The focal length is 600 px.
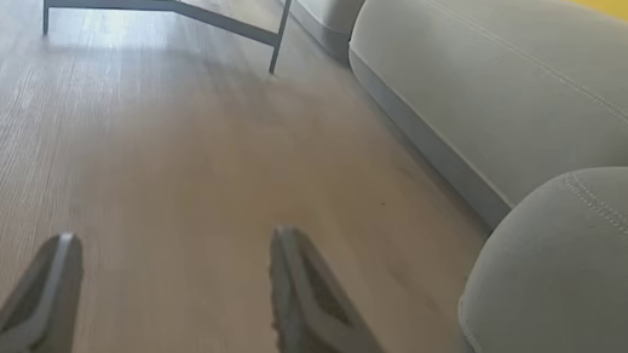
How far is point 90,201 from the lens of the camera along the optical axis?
98.0 cm

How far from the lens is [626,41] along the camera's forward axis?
4.137 ft

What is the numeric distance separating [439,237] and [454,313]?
213mm

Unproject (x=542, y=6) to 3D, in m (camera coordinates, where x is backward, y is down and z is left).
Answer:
(-1.441, -0.382, -0.500)

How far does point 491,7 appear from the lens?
1364 mm

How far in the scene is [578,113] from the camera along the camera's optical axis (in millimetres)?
1003

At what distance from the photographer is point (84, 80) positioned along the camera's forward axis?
55.22 inches

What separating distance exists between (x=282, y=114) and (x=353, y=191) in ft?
1.18

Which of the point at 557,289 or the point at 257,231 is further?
the point at 257,231

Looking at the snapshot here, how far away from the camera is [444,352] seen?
0.90 metres

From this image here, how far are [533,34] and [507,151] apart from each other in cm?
24.4

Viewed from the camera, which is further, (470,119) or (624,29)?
(624,29)

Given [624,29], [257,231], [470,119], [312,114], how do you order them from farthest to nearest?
1. [312,114]
2. [624,29]
3. [470,119]
4. [257,231]

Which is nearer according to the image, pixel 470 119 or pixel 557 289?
pixel 557 289

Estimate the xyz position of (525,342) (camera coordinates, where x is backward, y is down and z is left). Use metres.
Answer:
(-0.692, 0.179, -0.222)

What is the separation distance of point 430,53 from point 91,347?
0.99m

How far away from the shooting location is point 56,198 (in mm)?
960

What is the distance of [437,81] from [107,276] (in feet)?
2.77

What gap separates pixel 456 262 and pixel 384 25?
752 millimetres

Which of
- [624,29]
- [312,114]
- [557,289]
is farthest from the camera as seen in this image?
[312,114]

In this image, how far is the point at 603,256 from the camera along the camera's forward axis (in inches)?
24.56

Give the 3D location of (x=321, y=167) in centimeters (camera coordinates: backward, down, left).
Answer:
(-129.8, -2.1, -1.1)

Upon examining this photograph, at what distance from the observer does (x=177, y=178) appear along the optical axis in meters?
1.12
